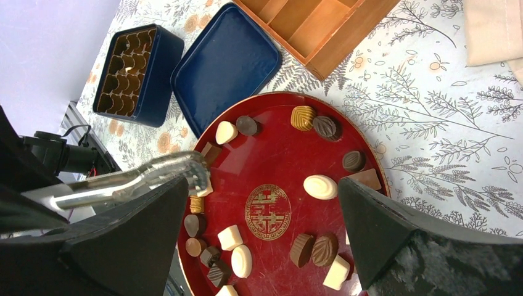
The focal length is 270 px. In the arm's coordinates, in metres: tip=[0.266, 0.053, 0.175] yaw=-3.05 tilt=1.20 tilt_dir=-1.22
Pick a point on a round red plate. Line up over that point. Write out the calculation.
Round red plate: at (277, 155)
Going straight down, the gripper lands at: (351, 200)
Error right in the image ≈ -0.091 m
Error up in the image ≈ 0.062 m
Image right, in the arm's axes = (cos(yaw), sin(yaw)) = (cos(-3.05), sin(-3.05)) = (-0.996, -0.091)
Image up, in the arm's axes = (-sin(yaw), cos(yaw)) = (0.091, -0.996)
Move = error right × image right + error up × image up = -0.091 × (-0.996, -0.091) + 0.062 × (0.091, -0.996) = (0.096, -0.053) m
Target = tip + move = (0.266, 0.053) + (0.096, -0.053) = (0.362, 0.000) m
Length of the move = √(0.096² + (-0.053)²) = 0.110 m
Lined up to begin with (within 0.02 m)? 0.110 ≥ 0.02, so no
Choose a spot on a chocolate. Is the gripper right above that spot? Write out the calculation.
Chocolate: at (320, 186)
Going straight down, the gripper lands at: (351, 200)
Error right in the image ≈ -0.030 m
Error up in the image ≈ 0.016 m
Image right, in the arm's axes = (cos(yaw), sin(yaw)) = (cos(-3.05), sin(-3.05)) = (-0.996, -0.091)
Image up, in the arm's axes = (-sin(yaw), cos(yaw)) = (0.091, -0.996)
Move = error right × image right + error up × image up = -0.030 × (-0.996, -0.091) + 0.016 × (0.091, -0.996) = (0.031, -0.013) m
Target = tip + move = (0.266, 0.053) + (0.031, -0.013) = (0.297, 0.040) m
Length of the move = √(0.031² + (-0.013)²) = 0.034 m
Lined up (within 0.02 m)? 0.034 ≥ 0.02, so no
